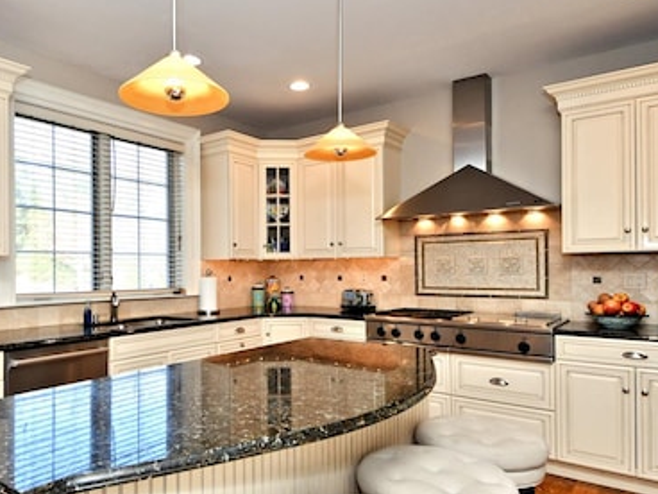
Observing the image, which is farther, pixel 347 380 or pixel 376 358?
pixel 376 358

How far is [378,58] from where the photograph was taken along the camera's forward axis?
3612 mm

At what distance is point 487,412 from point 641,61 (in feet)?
8.04

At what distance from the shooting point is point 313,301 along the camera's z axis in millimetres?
5003

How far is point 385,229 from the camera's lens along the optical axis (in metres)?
4.36

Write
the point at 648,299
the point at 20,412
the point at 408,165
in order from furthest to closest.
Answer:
the point at 408,165, the point at 648,299, the point at 20,412

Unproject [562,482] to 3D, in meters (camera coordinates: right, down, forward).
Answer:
(1.39, 1.42, 3.21)

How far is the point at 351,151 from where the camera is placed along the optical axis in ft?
8.12

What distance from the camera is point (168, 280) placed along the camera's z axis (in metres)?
4.21

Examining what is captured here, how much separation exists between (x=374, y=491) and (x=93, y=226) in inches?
115

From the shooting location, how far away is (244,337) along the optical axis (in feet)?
13.2

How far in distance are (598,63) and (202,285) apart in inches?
127

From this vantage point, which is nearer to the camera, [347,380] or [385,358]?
[347,380]

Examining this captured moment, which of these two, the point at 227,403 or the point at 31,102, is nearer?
the point at 227,403

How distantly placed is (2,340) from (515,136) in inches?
144

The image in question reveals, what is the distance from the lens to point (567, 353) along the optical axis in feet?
10.5

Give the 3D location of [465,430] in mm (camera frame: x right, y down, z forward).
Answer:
(503, 691, 1972)

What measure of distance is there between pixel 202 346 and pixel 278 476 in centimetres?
235

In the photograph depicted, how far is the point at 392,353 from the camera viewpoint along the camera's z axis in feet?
7.14

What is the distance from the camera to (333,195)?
4518 mm

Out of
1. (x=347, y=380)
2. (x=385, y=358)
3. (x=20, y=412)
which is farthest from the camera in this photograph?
(x=385, y=358)

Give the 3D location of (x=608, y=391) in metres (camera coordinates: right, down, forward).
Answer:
(1.57, 0.83, 3.08)

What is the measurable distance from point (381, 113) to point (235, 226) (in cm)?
165
